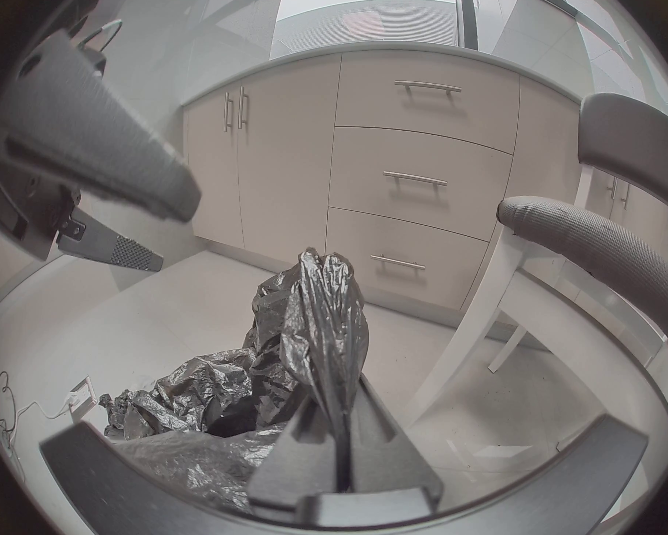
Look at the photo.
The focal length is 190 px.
Q1. Report the depth value at the surface at [374, 250].
A1. Approx. 54.4 cm.

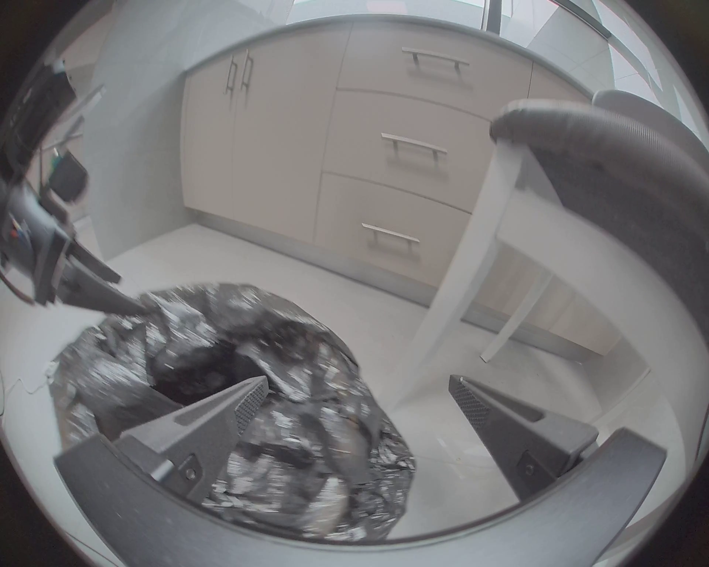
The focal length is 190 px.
Q2. Report the depth value at the surface at [207, 243].
A2. Approx. 69.0 cm.

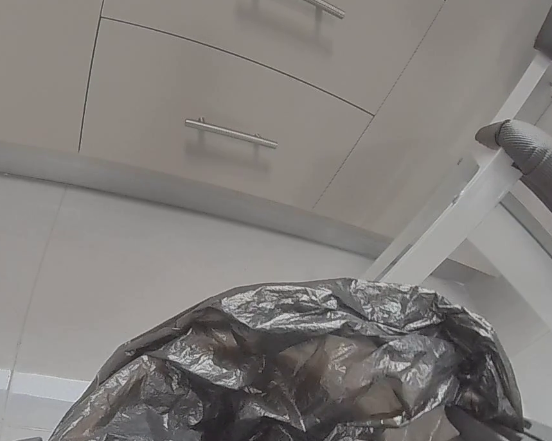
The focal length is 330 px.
Q3. Report the depth value at the surface at [55, 109].
A3. Approx. 43.0 cm.

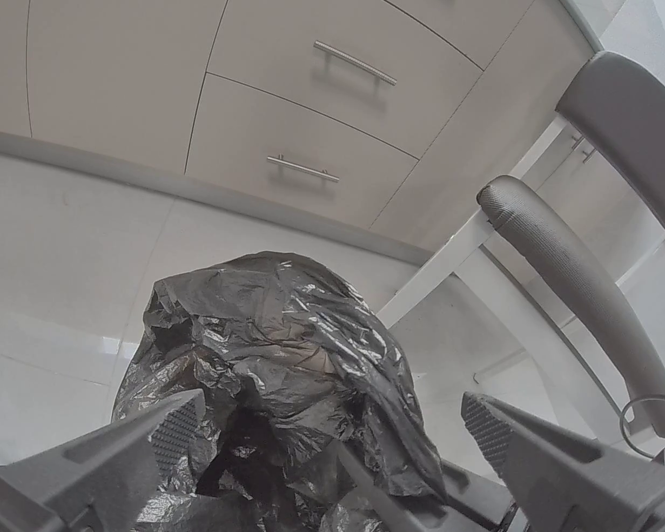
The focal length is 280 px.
Q4. Report the depth value at the surface at [551, 430].
A4. Approx. 5.5 cm.

